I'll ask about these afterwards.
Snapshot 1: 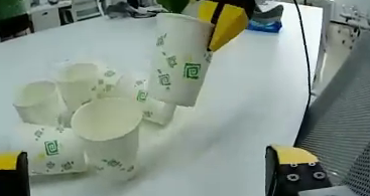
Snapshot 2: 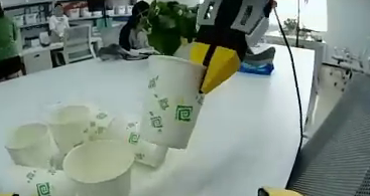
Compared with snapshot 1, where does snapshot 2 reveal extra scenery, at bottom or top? top
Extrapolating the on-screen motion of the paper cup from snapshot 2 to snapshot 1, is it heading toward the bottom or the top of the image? the top
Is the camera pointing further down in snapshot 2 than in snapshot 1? no
